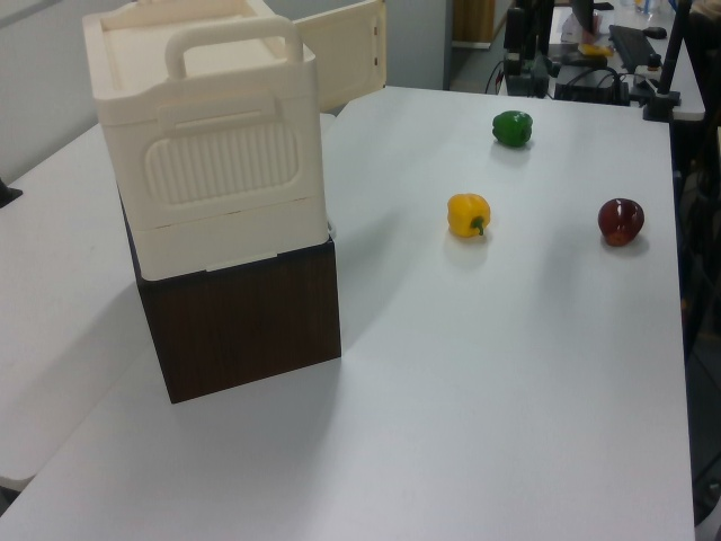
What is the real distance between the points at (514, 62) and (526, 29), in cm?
5.4
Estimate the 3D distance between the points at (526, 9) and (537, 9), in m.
0.05
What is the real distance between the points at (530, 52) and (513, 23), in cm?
13.5
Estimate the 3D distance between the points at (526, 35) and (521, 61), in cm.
3.9
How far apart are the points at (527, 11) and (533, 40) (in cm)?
10.2
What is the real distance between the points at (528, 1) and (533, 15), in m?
0.03
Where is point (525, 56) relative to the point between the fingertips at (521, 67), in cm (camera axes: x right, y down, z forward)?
1.5, -2.7, 3.2
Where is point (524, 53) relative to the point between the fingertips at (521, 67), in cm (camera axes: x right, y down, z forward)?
1.3, -3.2, 3.0
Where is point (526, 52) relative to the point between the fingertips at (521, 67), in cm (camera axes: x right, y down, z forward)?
1.6, -3.3, 2.7
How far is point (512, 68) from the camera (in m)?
1.09
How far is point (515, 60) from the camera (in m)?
1.08
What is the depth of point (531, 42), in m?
1.15
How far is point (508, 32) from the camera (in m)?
1.05
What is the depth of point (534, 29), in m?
1.13
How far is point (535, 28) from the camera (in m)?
1.13
